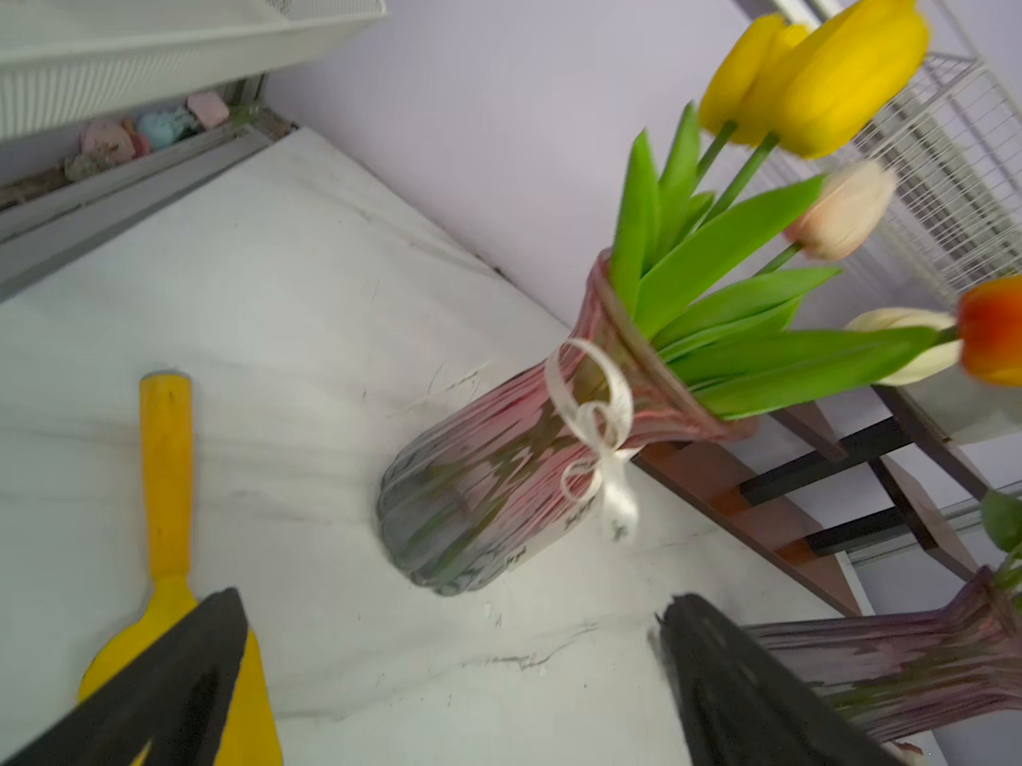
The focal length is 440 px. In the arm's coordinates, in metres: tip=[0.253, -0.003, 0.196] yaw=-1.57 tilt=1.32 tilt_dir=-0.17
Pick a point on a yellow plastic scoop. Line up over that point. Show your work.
Yellow plastic scoop: pixel (167, 452)
Where the gripper would land: (248, 733)
Offset right in the image ≈ -0.078 m
Offset up in the image ≈ 0.103 m
Image right, in the arm's axes = (cos(yaw), sin(yaw)) = (cos(-1.57), sin(-1.57)) = (0.001, -1.000)
Image up, in the arm's axes = (-sin(yaw), cos(yaw)) = (1.000, 0.001)
Move = offset right * image right + offset up * image up = -0.078 * (0.001, -1.000) + 0.103 * (1.000, 0.001) = (0.103, 0.078) m
New position = tip + move = (0.253, -0.003) + (0.103, 0.078) = (0.356, 0.075) m
Distance to move = sqrt(0.103^2 + 0.078^2) = 0.129 m
Lined up already (within 0.02 m)? 0.129 >= 0.02, so no
